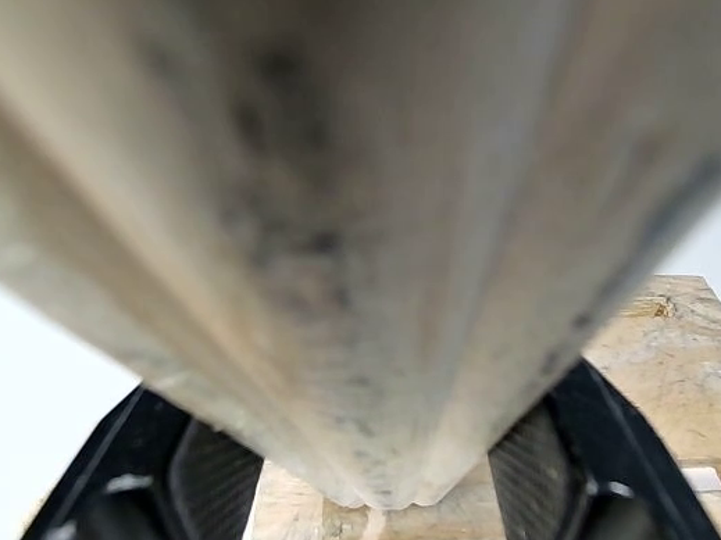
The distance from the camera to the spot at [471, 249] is 3.8 cm.
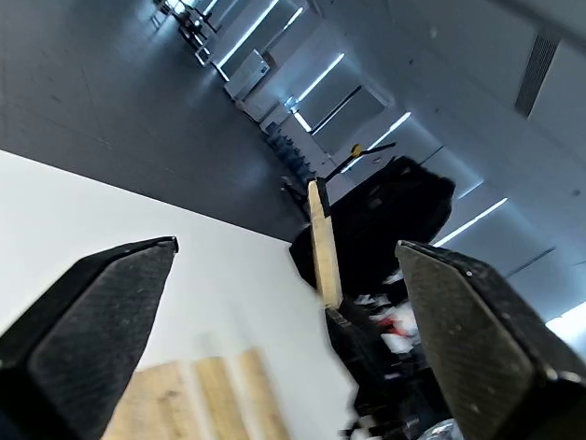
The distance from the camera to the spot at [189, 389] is 30.6 cm.
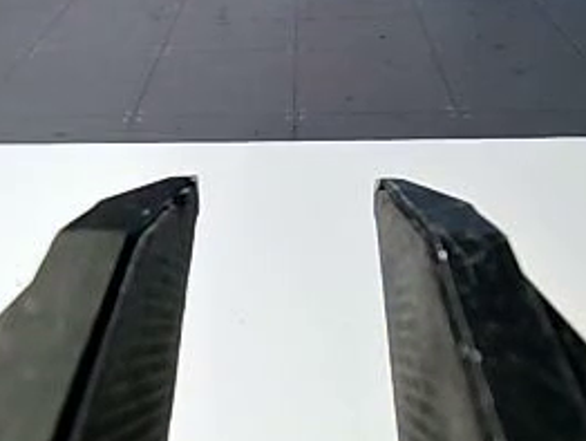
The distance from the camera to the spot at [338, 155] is 45.0 cm.
